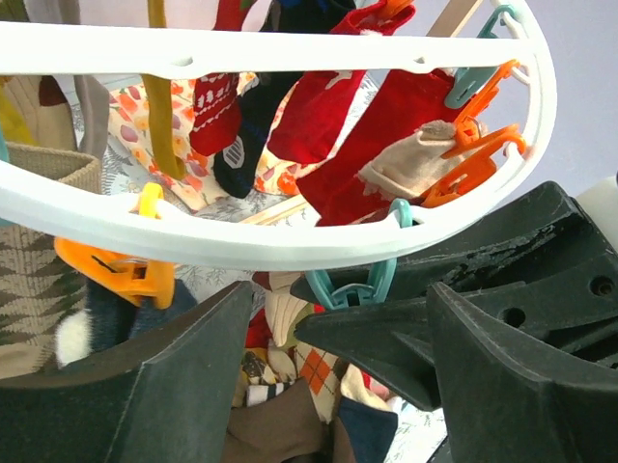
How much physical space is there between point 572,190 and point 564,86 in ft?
0.615

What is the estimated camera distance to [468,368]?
97mm

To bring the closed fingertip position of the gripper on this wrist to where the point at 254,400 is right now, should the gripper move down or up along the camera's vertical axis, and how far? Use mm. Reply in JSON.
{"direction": "down", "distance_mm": 136}

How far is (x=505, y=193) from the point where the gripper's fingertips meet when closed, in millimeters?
77

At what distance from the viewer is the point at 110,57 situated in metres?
0.125

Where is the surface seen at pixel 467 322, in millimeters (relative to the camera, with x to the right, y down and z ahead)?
(39, 22, 98)

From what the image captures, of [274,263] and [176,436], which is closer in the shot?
[176,436]

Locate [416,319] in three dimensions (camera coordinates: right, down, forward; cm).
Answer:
(4.1, 3.4, 15.6)

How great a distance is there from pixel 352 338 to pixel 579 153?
0.710 metres

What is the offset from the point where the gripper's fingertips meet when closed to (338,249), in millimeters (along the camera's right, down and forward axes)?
(-2, -15, -27)

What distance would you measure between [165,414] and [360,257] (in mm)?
68

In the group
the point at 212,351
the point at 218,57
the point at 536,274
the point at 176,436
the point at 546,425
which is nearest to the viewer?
the point at 546,425

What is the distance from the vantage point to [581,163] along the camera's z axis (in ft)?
2.235

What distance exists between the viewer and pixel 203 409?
3.96 inches

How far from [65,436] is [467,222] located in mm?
132

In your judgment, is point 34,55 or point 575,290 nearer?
point 34,55

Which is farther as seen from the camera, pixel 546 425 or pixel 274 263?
pixel 274 263

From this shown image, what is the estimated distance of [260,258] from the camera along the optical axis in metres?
0.116

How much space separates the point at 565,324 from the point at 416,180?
91 millimetres

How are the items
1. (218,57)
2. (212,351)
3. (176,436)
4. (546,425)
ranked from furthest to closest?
(218,57) > (212,351) > (176,436) > (546,425)

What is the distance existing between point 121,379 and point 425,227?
101 mm

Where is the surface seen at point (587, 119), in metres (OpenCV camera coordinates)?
(0.460, -0.186, 0.644)

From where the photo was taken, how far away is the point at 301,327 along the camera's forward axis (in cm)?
15.8

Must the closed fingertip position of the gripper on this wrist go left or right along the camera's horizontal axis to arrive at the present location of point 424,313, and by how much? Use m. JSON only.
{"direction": "right", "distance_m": 0.033}

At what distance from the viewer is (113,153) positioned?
0.606m

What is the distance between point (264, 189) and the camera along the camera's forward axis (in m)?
0.659

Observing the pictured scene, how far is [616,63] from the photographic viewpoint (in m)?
0.582
